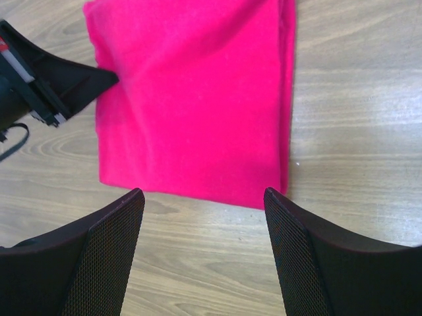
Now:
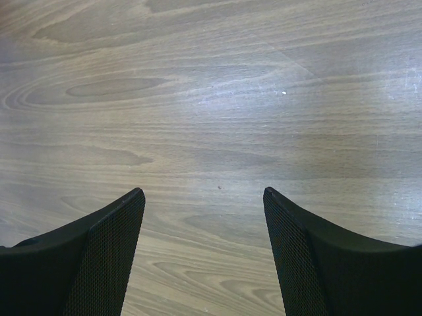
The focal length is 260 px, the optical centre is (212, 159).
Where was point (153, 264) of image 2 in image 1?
[175, 304]
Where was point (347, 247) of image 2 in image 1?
on the gripper
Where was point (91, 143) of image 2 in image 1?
[122, 191]
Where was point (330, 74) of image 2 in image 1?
[336, 152]
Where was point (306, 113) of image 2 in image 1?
[316, 182]
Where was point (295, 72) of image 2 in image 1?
[307, 147]
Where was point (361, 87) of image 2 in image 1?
[362, 165]
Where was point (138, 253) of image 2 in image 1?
[160, 293]
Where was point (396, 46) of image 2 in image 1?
[389, 135]
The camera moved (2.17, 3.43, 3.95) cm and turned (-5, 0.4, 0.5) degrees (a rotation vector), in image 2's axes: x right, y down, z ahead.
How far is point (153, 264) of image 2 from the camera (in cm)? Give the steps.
Same point in image 1: (175, 304)
Lens distortion: small
Corrected for the turn = (175, 304) rotated by (5, -0.4, -0.5) degrees = (176, 276)
Shift in x = 176 - 153 = 23 px
Pixels from centre = 176 - 212 = -36 px
Depth = (focal length * move right - pixels from centre * move ahead) / shift = (260 * 2.17 - (-36) * 3.95) / 23 = (564.2 - (-142.2)) / 23 = 706.4 / 23 = 30.7 cm
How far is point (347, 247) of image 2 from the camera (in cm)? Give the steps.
Same point in image 1: it moves with the camera, so can't triangulate
Depth by eye ≈ 6.5 cm
